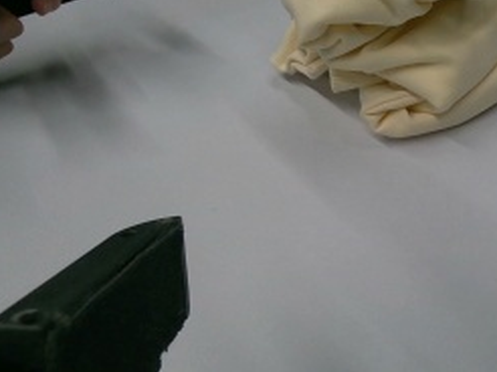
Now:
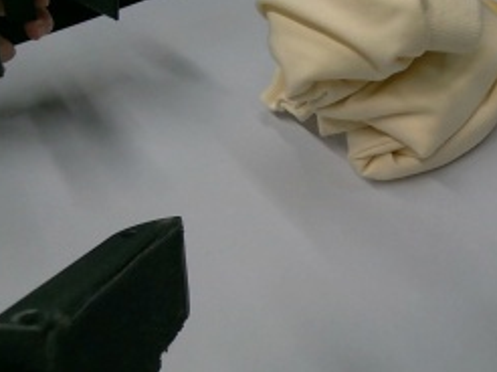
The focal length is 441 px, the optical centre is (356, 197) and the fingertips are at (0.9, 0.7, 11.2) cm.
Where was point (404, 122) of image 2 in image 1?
[421, 73]
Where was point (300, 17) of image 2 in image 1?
out of view
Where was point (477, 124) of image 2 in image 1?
[496, 81]
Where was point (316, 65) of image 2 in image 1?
[330, 6]
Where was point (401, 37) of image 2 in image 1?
out of view
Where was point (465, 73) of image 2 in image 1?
[485, 25]
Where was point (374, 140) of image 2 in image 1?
[389, 94]
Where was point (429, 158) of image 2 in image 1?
[446, 113]
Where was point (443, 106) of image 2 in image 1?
[462, 55]
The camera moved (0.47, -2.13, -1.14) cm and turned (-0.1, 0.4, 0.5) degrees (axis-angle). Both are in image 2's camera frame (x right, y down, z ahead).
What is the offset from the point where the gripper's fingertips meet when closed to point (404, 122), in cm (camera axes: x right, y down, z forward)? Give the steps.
In image 1: (421, 73)
Lens distortion: small
Corrected for the turn = (421, 73) rotated by (0.1, -0.4, -0.5) degrees = (417, 72)
Shift in y = 72 - 122 = -50 px
Pixels from centre = 72 - 197 = -125 px
Depth = (focal length × move down - pixels from centre × move ahead) / shift = (441 × (-2.13) - (-125) × (-1.14)) / (-50) = (-939.33 - 142.5) / (-50) = -1081.83 / (-50) = 21.6 cm
Right of the camera = (x - centre x) × depth / focal length = (404 - 356) × 21.6 / 441 = 2.4 cm
Down from the camera = (y - centre y) × depth / focal length = (122 - 197) × 21.6 / 441 = -3.7 cm
Offset = (right, down, depth) - fingertips = (2.4, -3.7, 21.6) - (0.9, 0.7, 11.2) = (1.5, -4.4, 10.4) cm
Would the fingertips close on that exact spot? no
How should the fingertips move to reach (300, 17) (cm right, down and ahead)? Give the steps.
In image 1: out of view, so can't triangulate
Depth by eye ≈ 19.8 cm
Right of the camera = (x - centre x) × depth / focal length = (300 - 356) × 19.8 / 441 = -2.5 cm
Down from the camera = (y - centre y) × depth / focal length = (17 - 197) × 19.8 / 441 = -8.1 cm
Offset = (right, down, depth) - fingertips = (-2.5, -8.1, 19.8) - (0.9, 0.7, 11.2) = (-3.4, -8.8, 8.6) cm
Would the fingertips close on that exact spot? no
